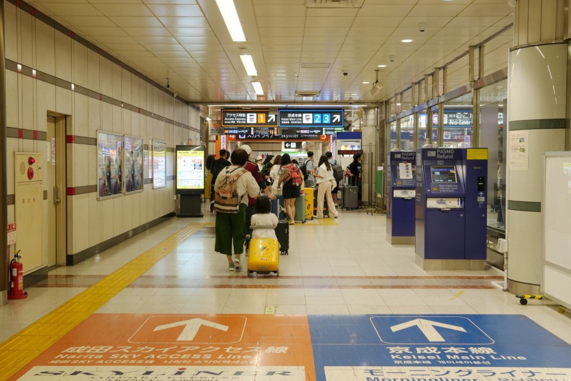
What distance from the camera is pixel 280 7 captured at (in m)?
6.03

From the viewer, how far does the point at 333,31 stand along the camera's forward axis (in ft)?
23.3

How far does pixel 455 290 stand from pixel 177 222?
7887mm

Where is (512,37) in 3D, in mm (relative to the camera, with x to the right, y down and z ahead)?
(3259, -2196, 7220)

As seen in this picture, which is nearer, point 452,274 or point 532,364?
point 532,364

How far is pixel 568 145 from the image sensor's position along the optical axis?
17.5 feet

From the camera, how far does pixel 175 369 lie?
3552 mm

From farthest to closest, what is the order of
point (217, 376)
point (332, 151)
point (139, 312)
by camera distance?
point (332, 151) > point (139, 312) > point (217, 376)

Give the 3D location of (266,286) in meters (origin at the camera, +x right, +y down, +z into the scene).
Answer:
(-0.23, 1.13, 5.93)

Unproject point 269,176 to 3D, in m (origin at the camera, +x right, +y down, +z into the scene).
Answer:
(-0.37, -0.33, 11.49)

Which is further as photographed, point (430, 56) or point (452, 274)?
point (430, 56)

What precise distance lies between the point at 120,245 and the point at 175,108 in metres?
5.92

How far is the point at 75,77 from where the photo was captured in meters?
7.21

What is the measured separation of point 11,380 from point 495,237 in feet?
20.4

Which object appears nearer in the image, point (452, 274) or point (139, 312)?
point (139, 312)

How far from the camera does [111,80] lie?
868 cm

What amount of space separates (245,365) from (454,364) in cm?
150

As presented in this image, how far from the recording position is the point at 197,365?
362 centimetres

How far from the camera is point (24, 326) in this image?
14.9 ft

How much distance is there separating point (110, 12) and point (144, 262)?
11.3 feet

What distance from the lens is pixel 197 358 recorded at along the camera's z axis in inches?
148

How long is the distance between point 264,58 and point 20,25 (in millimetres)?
4200

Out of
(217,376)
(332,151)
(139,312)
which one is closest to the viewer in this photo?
(217,376)
